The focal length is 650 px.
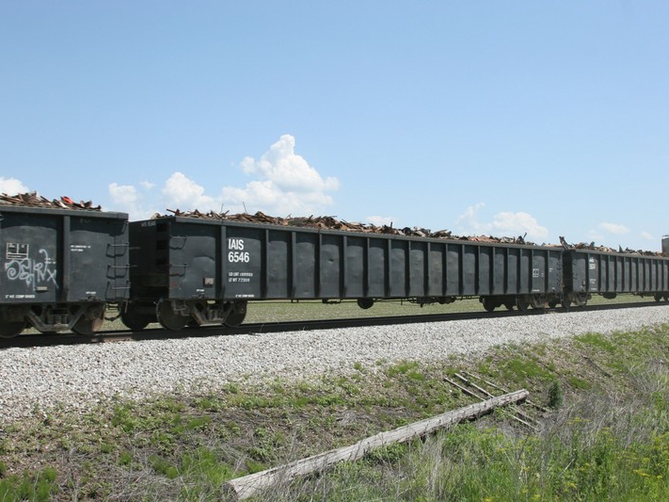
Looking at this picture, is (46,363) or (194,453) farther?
(46,363)

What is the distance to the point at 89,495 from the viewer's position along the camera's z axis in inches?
264

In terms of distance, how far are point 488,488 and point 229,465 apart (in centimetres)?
308

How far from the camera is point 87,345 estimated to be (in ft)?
39.8

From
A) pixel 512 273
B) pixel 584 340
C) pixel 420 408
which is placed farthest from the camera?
pixel 512 273

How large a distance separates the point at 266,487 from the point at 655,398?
9.72 meters

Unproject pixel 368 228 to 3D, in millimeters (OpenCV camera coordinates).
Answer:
(1079, -716, 20637)

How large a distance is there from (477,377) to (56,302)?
8.57 m

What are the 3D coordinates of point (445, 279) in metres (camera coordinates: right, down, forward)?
(3.88, 0.99, 22.65)

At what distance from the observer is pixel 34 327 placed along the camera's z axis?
13407 millimetres

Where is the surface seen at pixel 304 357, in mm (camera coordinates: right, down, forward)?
(-567, 2011, 12313)

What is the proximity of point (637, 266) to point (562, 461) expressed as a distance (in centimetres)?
3166

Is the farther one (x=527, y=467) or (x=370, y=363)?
(x=370, y=363)

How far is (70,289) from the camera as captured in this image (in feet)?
43.7

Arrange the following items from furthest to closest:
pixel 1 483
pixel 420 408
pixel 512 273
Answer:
1. pixel 512 273
2. pixel 420 408
3. pixel 1 483

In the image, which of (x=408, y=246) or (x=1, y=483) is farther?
(x=408, y=246)

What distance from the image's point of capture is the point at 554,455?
28.9ft

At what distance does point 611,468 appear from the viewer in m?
8.43

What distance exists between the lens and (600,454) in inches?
346

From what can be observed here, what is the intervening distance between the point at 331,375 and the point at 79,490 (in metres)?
5.25

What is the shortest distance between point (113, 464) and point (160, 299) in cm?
833

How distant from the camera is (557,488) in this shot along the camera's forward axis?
8.03 meters

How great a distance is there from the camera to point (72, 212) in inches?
524
